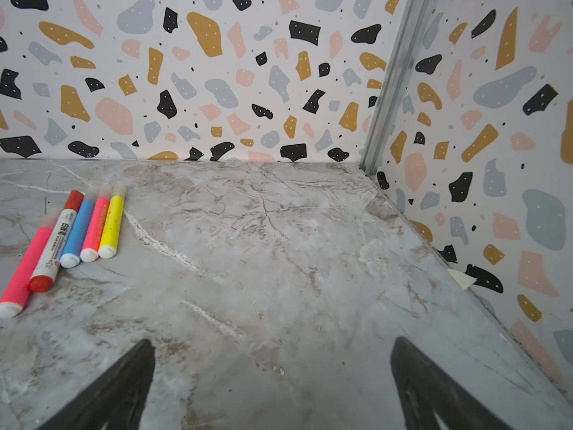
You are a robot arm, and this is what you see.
the blue pen at pixel 70,258 offset from the jaw tips along pointing direction ... 13 cm
left/right shift for the pink pen at pixel 12,302 ... Left by 21 cm
distance from fingertips to the yellow pen at pixel 112,223 ... 27 cm
end effector lateral offset to the blue pen at pixel 70,258 ... Left by 20 cm
